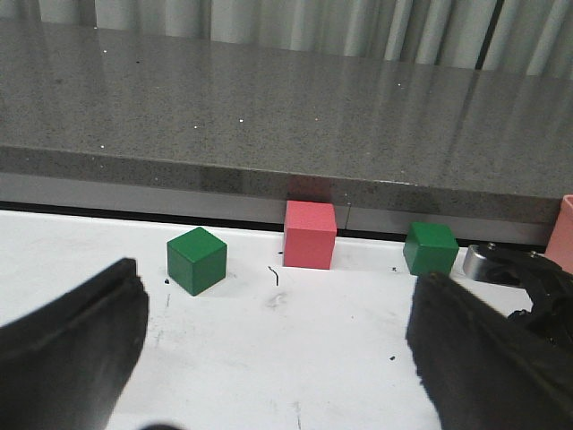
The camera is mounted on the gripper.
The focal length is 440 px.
Q1. Is the pink cube at <309, 235> less than 74 cm away from where the picture was taken? (Y/N)
A1. Y

Q2. From this vantage point, how far off is the spot at pixel <451, 311>?
A2. about 9.3 cm

Q3. Which is nearest the camera out of the spot at pixel <433, 400> and the spot at pixel <240, 24>?
A3. the spot at pixel <433, 400>

